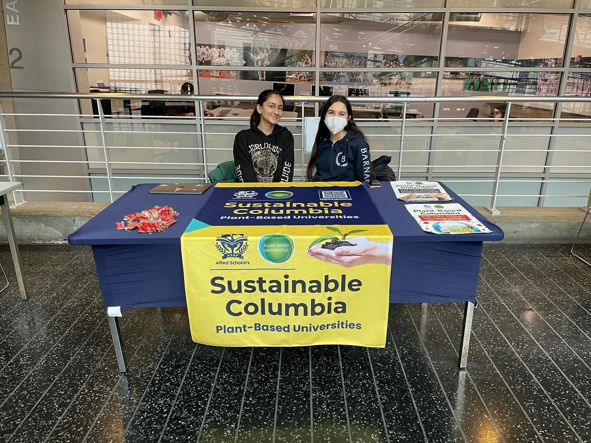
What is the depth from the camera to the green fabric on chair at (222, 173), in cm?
305.5
